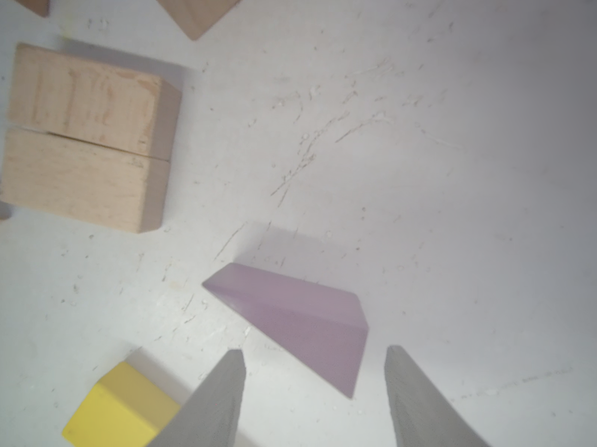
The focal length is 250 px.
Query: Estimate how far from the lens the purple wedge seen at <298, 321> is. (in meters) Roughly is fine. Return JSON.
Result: {"answer_m": 0.09}
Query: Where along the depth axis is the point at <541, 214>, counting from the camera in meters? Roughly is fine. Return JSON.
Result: {"answer_m": 0.10}
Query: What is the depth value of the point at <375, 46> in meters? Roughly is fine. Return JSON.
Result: {"answer_m": 0.10}
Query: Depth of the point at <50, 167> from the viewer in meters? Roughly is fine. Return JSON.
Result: {"answer_m": 0.11}
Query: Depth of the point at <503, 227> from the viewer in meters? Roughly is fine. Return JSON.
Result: {"answer_m": 0.11}
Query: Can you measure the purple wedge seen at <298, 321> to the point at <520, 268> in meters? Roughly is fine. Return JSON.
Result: {"answer_m": 0.10}
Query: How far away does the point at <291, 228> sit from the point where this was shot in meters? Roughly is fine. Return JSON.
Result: {"answer_m": 0.11}
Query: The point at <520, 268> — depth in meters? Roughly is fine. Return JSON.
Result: {"answer_m": 0.11}
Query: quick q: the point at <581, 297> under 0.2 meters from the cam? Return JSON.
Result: {"answer": true}
